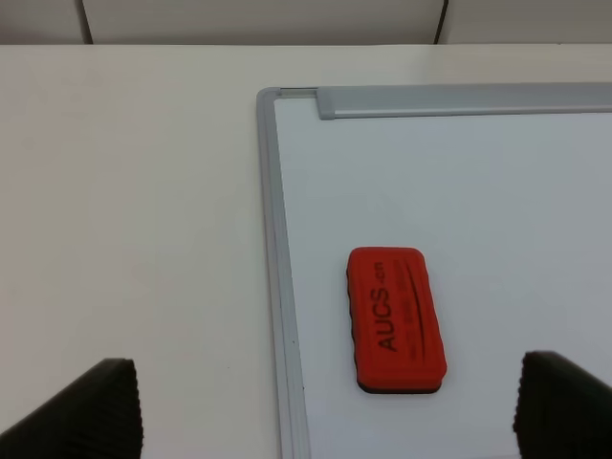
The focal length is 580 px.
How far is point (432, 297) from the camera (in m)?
0.415
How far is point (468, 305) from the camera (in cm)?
43.9
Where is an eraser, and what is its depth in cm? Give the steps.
Location: (400, 359)
Opposite edges: (352, 324), (435, 316)
Apparent size = √((435 − 352)² + (324 − 316)²) = 83 px
Physical size ≈ 5.8 cm
Depth = focal length × physical size ÷ apparent size = 580 × 5.8 ÷ 83 = 40.5 cm
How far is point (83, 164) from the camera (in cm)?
51.1
